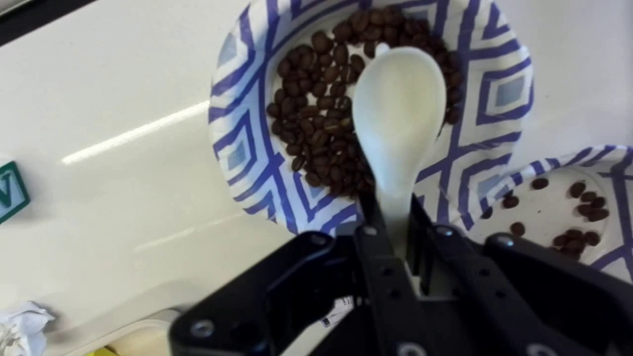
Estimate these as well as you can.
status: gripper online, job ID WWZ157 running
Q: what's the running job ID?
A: WWZ157
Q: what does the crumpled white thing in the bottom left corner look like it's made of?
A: paper or tissue
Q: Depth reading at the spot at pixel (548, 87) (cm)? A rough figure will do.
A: 20
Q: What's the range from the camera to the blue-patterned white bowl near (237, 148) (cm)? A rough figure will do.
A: 18
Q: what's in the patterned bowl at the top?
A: dark brown coffee beans
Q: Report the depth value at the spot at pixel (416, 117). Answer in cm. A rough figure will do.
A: 15
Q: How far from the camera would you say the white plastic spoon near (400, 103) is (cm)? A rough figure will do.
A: 15
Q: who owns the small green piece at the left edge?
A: Can't tell who owns it from the photo.
